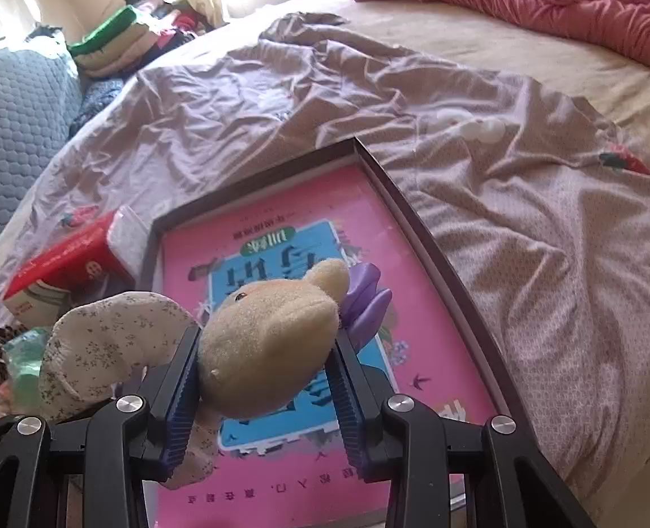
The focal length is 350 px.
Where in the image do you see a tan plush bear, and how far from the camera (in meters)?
(270, 340), 0.089 meters

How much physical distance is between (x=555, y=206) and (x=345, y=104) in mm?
293

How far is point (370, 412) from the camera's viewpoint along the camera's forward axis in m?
0.080

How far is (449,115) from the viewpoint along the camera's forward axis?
1.140 feet

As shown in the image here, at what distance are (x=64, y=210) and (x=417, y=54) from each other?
66.9cm

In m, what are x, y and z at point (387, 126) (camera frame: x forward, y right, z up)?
(0.363, 0.073, 0.150)

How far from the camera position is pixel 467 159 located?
0.284m

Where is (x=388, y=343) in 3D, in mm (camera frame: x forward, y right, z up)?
(212, 41, -50)

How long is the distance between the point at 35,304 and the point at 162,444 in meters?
0.321

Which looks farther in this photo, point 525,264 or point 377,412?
point 525,264

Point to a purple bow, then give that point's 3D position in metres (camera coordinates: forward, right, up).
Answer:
[363,301], at (0.146, 0.016, -0.016)

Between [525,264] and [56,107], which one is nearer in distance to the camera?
[525,264]

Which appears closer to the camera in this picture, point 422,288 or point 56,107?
point 422,288

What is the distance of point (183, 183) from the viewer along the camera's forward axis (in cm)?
42.9

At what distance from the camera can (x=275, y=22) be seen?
0.708 metres

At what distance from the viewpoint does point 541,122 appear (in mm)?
273

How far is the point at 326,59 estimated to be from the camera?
0.535 meters

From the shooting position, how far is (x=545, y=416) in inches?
6.16

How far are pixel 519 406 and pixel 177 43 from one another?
2.065 m
